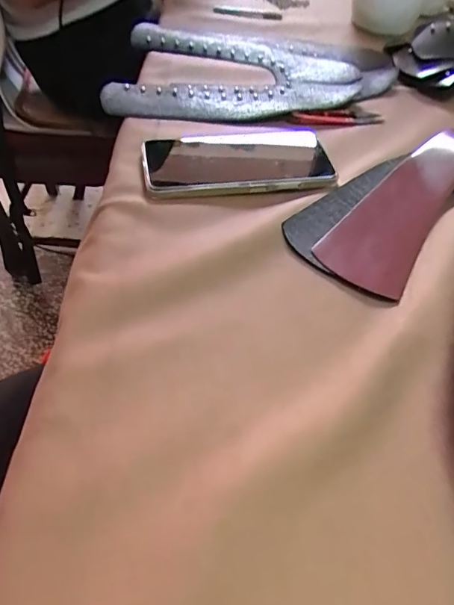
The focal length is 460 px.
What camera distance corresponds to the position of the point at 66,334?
29.2 centimetres

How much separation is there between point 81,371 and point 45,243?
3.193 ft

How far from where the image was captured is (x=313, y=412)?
0.265m

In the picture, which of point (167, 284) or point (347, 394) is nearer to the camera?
point (347, 394)

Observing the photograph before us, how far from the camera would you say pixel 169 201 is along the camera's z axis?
382mm

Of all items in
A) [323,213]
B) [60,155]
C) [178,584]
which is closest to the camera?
[178,584]

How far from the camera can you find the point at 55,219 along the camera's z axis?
134.5 centimetres

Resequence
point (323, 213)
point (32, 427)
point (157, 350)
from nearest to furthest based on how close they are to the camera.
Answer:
1. point (32, 427)
2. point (157, 350)
3. point (323, 213)

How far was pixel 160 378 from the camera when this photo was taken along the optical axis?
0.274m

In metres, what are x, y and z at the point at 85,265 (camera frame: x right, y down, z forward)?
(-0.102, -0.027, 0.332)

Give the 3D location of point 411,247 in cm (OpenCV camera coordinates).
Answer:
(14.6, -4.3, 36.4)

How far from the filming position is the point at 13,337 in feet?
3.500

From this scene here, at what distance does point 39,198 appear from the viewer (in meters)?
1.323

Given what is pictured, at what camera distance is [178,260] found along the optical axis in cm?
33.6

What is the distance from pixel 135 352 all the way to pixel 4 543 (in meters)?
0.118

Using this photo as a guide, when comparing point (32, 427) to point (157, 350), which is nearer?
point (32, 427)

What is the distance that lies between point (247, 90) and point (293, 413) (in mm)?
399

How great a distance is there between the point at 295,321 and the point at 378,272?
83 mm

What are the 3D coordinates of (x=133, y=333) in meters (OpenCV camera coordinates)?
(-0.060, 0.020, 0.292)

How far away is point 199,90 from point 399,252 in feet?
0.974

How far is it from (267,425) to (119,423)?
0.082 metres

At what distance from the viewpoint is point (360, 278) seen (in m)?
0.334

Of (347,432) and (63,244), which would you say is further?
(63,244)
